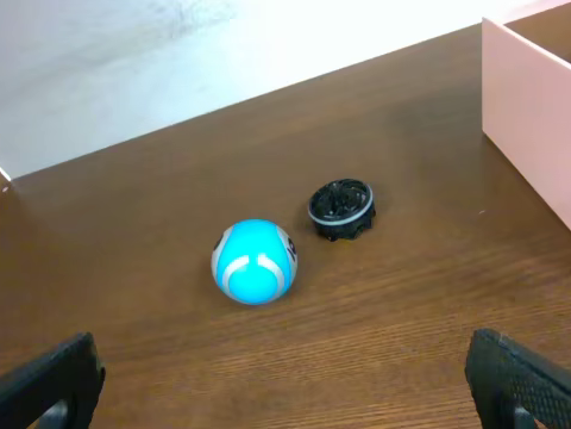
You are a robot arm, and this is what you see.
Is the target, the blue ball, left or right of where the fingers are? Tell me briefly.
From what I can see, left.
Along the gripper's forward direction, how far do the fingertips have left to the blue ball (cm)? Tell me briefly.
Approx. 14.3 centimeters.
